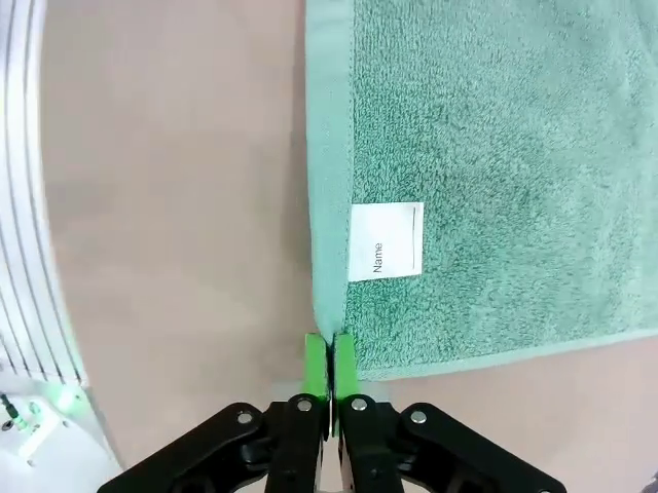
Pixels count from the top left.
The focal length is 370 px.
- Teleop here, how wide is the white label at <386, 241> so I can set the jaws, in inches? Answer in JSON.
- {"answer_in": 1.2}
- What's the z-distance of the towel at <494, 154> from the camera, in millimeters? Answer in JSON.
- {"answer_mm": 144}
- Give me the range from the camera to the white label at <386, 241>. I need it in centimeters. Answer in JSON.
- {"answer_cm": 15.2}
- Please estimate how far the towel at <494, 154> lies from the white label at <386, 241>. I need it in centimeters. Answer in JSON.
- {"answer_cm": 6.0}
